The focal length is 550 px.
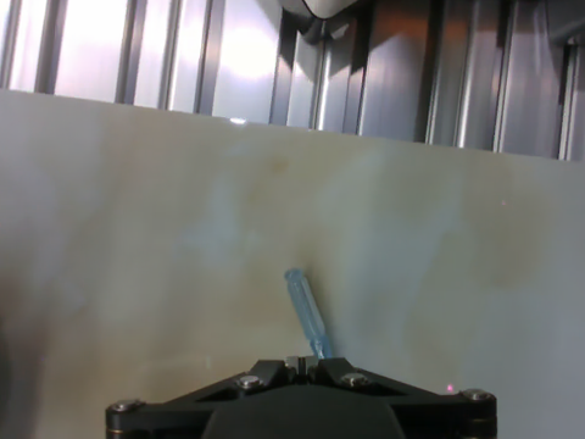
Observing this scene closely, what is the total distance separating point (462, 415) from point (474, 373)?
199mm

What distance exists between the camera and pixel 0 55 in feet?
0.931

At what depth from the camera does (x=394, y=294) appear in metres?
0.296

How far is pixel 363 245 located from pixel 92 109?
0.157 meters

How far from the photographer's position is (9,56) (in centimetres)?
28.4

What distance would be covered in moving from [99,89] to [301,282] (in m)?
0.144

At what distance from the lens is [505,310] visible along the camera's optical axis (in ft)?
0.986

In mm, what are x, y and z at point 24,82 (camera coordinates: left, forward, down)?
(135, 285, -69)

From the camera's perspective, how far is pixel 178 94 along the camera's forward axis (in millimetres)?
291

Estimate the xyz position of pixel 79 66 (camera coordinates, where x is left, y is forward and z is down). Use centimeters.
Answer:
(10.9, 28.7, -7.8)

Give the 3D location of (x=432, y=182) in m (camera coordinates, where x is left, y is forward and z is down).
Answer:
(-0.076, 0.299, -0.020)

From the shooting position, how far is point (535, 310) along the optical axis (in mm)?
302

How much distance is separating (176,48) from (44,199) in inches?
4.03

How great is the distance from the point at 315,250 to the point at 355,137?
0.065 meters

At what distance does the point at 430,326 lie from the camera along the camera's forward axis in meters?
0.297

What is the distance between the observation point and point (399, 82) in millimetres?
300

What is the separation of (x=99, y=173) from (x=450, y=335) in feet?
0.670

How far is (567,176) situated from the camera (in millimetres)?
305

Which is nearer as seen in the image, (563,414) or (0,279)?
(0,279)
